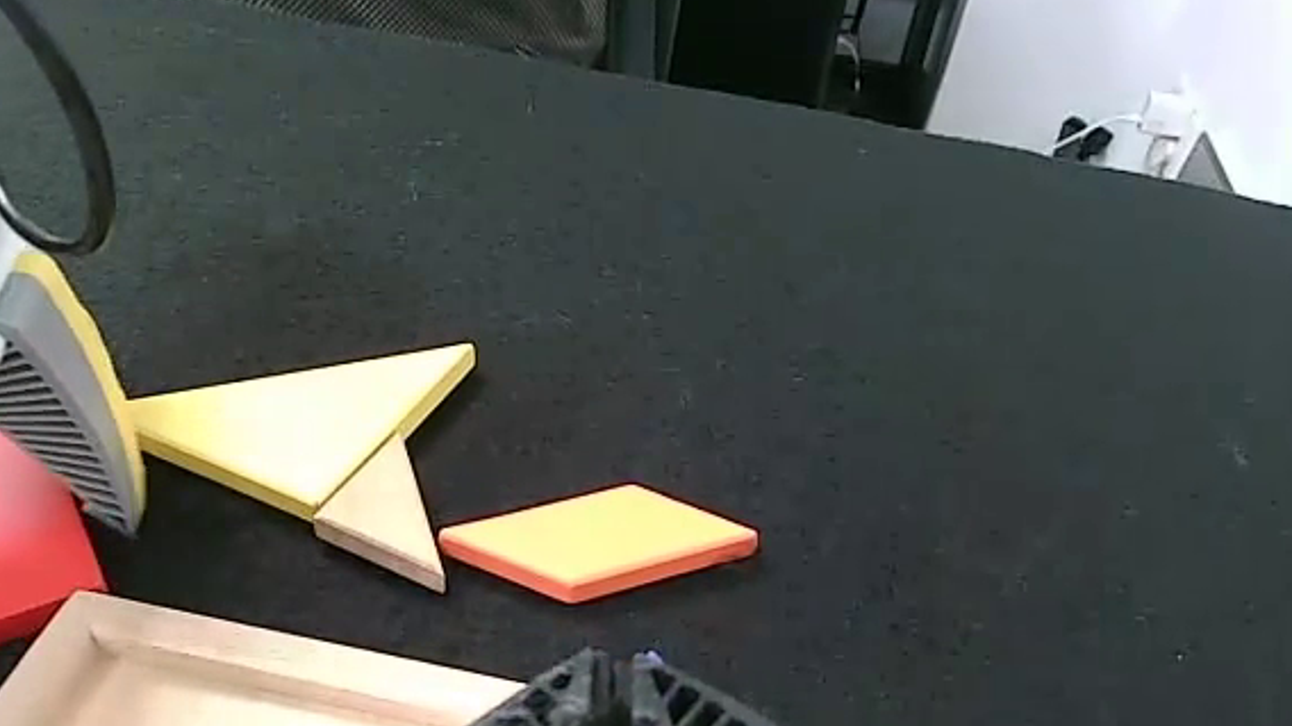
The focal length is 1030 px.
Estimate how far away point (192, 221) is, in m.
0.319
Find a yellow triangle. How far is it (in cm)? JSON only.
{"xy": [285, 438], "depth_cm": 26.0}
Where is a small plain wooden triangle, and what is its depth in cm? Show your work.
Location: (371, 517)
Edge pixels: (330, 541), (424, 512)
Apparent size = √((424 - 330)² + (541 - 512)²) = 98 px
Actual size ≈ 2.2 cm
Distance from the camera = focal length × actual size / apparent size = 1030 × 2.2 / 98 = 23.1 cm
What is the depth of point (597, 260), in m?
0.323
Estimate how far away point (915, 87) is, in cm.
123.7
